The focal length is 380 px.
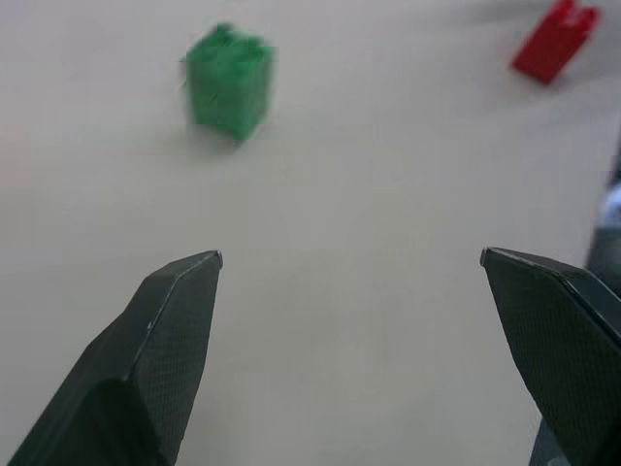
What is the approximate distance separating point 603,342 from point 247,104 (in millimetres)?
169

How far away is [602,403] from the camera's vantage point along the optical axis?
61 mm

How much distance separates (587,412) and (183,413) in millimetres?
71

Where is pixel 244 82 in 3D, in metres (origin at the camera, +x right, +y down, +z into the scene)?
(-0.030, -0.070, 0.174)

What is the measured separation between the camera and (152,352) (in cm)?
6.1

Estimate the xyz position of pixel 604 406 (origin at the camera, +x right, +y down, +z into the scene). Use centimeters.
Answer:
(4.7, 2.8, 6.0)

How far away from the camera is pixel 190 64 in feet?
0.577

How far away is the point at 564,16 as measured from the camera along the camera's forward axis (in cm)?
24.9

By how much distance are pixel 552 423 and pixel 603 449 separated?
0.039 ft

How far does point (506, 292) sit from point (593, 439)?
0.111 feet

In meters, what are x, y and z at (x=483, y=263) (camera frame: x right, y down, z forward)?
(0.046, 0.008, 0.101)

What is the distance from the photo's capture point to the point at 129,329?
62 millimetres

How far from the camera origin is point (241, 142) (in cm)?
20.4

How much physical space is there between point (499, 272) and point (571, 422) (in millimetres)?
35

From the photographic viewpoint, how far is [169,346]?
6.6cm

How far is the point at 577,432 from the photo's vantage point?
0.066 meters

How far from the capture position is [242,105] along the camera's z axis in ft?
0.603
